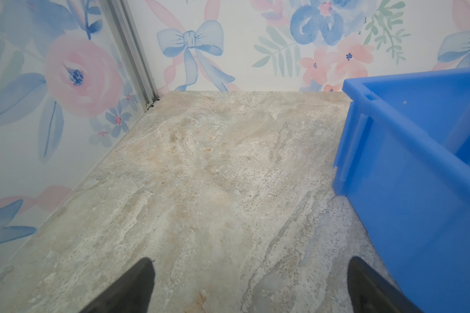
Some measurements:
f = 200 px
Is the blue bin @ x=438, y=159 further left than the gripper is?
No
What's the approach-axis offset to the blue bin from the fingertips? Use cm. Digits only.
3.1
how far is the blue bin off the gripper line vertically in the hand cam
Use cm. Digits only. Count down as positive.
-3.6
